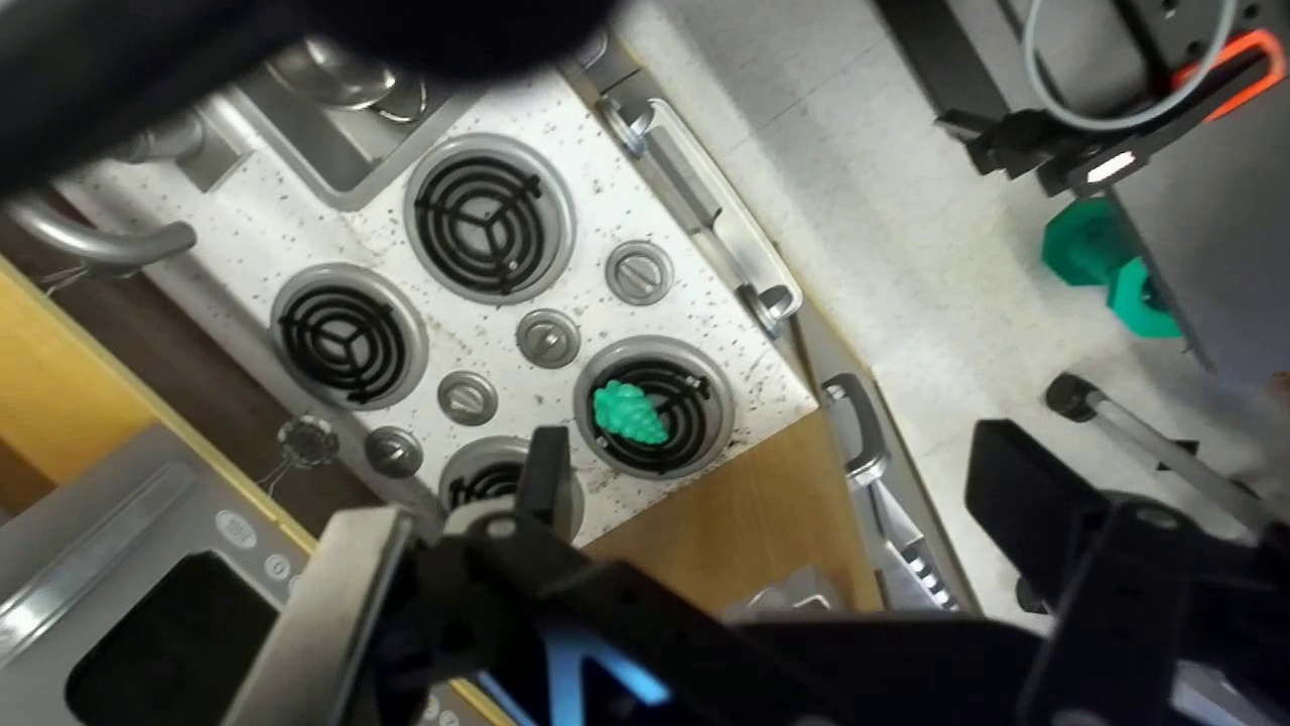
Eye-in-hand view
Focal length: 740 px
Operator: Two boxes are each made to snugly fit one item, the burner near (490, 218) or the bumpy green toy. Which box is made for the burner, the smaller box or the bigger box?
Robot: the bigger box
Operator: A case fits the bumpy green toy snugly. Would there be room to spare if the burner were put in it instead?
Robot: no
